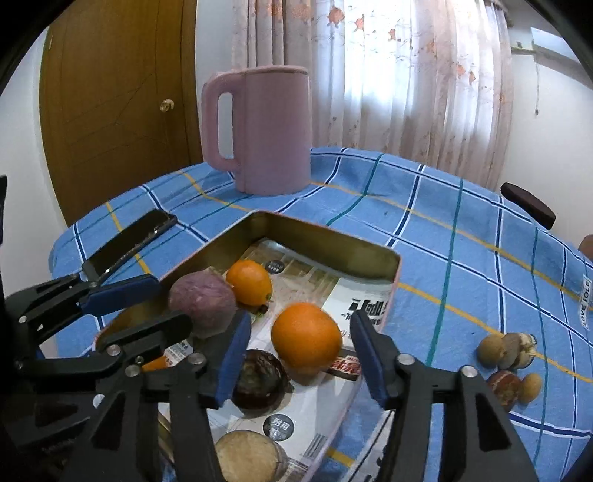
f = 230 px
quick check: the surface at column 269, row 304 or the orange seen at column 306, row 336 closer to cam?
Going with the orange seen at column 306, row 336.
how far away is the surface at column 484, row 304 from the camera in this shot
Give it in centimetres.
That's 17.6 cm.
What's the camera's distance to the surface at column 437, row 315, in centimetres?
The camera is 17.4 cm from the surface at column 437, row 315.
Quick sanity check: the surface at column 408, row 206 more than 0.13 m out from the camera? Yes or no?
yes
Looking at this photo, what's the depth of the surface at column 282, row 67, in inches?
9.6 in from the camera.
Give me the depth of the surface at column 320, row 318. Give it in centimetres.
Close to 12.4 cm.
